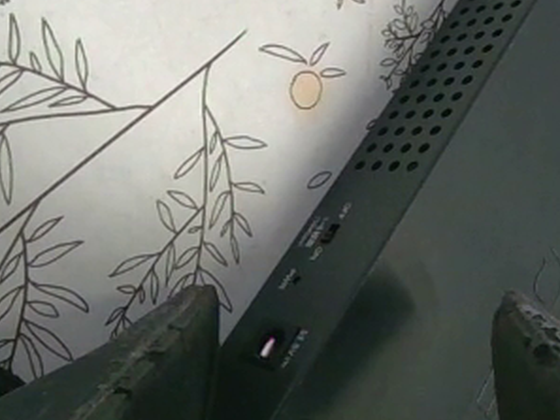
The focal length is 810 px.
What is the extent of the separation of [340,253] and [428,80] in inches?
1.91

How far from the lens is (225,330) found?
16.0 centimetres

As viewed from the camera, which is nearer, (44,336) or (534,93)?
(44,336)

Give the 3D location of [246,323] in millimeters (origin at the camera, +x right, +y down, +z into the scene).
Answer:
(-6, 22, 159)

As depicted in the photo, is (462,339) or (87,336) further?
(462,339)

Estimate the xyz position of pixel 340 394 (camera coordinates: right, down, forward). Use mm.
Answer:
(11, 33, 145)

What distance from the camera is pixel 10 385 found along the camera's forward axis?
132 millimetres

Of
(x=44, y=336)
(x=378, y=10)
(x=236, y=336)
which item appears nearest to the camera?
(x=44, y=336)

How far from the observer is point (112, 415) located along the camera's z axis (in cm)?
9.2

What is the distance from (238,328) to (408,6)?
0.277 ft

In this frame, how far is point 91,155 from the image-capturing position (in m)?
0.141

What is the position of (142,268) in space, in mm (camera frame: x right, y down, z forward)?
(-24, 10, 148)

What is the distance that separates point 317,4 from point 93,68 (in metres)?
0.053

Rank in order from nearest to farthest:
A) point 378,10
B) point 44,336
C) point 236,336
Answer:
point 44,336 < point 236,336 < point 378,10

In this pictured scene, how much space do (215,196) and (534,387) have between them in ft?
0.236

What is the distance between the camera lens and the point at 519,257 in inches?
6.90

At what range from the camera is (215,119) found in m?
0.156

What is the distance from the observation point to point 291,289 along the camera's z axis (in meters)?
0.157

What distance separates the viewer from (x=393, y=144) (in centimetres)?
16.9

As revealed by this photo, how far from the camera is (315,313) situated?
149mm

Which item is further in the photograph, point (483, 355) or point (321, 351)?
point (483, 355)

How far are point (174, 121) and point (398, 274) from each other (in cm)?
5.0
